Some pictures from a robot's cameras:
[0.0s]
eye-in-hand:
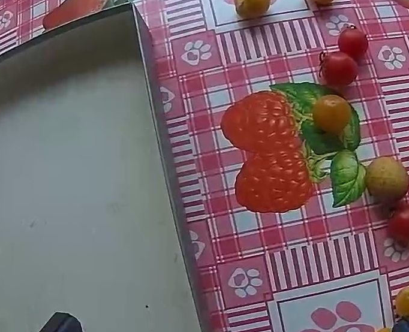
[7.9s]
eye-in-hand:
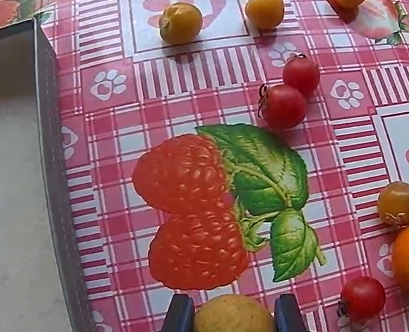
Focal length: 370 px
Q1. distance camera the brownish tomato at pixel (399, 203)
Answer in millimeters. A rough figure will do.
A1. 161

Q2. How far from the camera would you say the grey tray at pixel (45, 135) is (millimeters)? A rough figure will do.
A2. 149

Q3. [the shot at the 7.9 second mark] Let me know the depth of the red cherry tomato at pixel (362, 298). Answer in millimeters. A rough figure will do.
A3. 150

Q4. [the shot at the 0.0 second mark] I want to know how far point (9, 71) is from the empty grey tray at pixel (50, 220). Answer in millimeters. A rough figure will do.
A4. 115

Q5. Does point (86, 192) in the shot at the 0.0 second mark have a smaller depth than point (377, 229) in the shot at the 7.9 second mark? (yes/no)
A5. No.

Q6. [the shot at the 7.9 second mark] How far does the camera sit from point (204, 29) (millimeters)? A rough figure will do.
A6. 203

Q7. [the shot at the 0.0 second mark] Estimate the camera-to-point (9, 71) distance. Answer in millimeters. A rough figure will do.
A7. 243

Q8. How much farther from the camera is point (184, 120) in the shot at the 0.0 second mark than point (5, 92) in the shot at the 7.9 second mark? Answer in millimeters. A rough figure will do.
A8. 45

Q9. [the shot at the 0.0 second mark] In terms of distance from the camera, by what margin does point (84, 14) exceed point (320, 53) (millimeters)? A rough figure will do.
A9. 50

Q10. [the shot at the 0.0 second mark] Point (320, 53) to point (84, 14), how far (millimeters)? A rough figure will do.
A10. 177

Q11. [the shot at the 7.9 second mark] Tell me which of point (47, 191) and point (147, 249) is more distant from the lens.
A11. point (147, 249)

